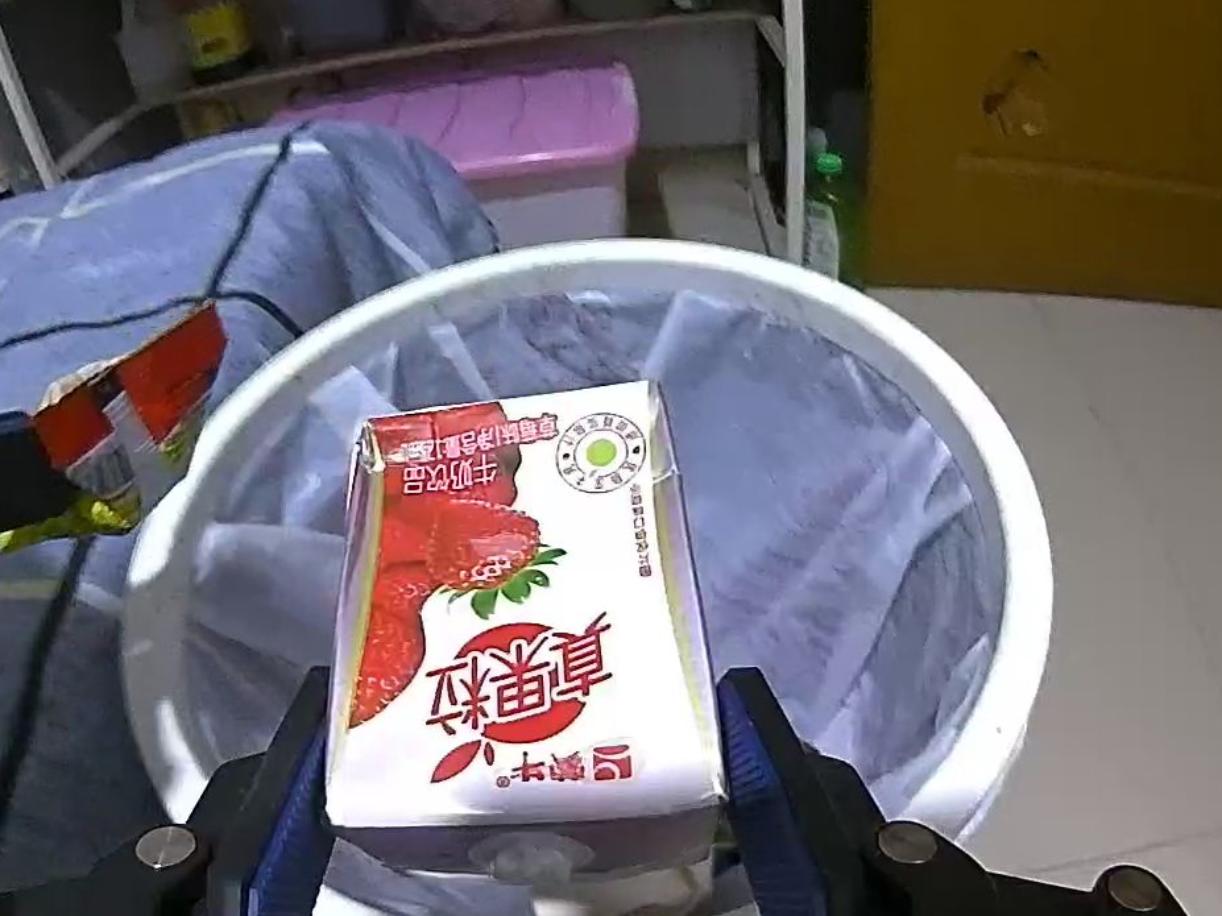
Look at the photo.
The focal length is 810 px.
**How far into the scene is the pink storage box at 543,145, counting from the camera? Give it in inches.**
33.4 in.

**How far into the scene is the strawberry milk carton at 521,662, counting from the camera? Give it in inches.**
4.1 in.

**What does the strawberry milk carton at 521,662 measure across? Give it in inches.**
1.9 in.

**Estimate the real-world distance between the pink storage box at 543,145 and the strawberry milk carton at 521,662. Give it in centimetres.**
84.7 cm.

